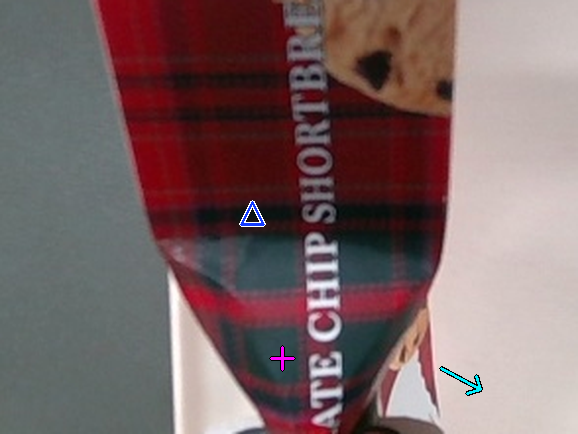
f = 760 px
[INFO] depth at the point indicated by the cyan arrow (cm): 29
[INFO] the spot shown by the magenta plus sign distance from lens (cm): 10
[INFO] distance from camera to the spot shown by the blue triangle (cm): 10
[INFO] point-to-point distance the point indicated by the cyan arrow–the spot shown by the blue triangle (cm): 22
